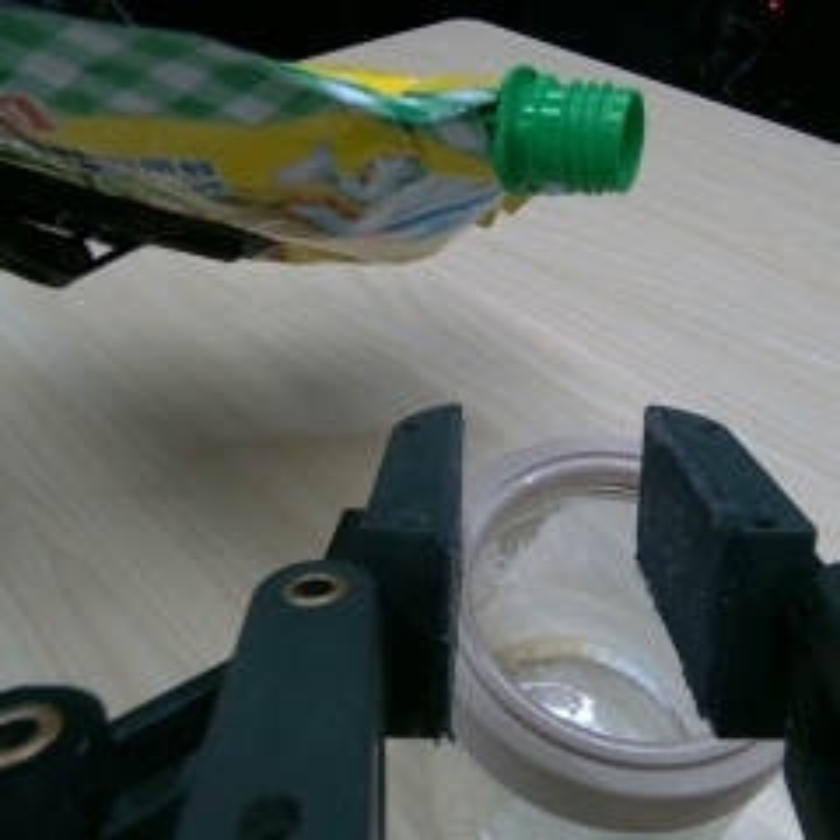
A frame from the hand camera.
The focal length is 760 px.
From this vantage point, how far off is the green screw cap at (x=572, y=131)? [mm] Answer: It's roughly 117 mm from the lens.
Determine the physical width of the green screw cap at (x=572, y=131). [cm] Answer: Looks like 1.6 cm.
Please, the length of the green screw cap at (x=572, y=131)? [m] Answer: Around 0.023 m long.
